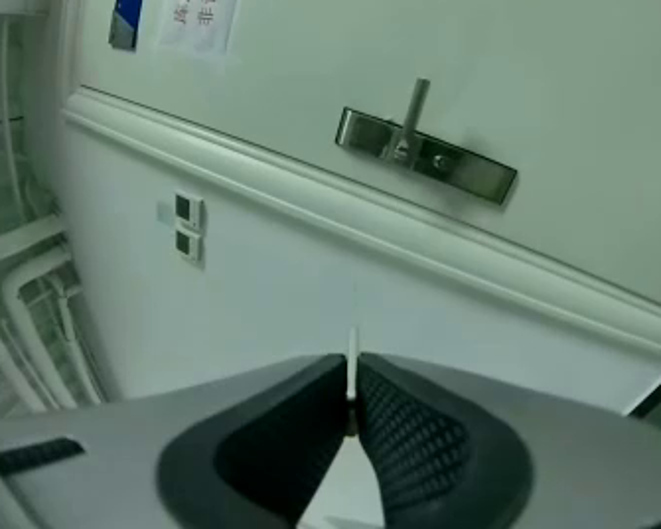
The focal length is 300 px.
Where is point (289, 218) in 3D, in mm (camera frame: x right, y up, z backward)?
(-89, 97, -626)

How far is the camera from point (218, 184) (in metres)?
0.616

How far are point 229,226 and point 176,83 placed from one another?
0.351m

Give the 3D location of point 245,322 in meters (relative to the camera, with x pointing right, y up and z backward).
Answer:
(-0.239, -0.168, -0.843)

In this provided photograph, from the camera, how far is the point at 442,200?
50.4cm

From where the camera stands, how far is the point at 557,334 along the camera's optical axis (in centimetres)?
56.1

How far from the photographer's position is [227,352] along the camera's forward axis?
95.2 cm

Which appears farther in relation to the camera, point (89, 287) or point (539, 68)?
point (89, 287)

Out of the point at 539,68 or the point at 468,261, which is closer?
the point at 539,68

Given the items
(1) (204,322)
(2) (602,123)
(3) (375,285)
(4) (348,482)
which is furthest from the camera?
(4) (348,482)

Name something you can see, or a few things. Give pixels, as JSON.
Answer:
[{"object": "thin pale key", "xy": [354, 354]}]

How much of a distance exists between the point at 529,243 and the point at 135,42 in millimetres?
987

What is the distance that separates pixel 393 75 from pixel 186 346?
1066 millimetres

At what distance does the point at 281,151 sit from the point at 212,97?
7.74 inches

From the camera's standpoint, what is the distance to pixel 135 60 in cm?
55.4

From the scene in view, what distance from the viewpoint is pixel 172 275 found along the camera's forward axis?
86.3 cm

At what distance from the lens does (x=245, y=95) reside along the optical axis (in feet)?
1.707

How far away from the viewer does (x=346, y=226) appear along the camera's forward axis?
1.866 feet
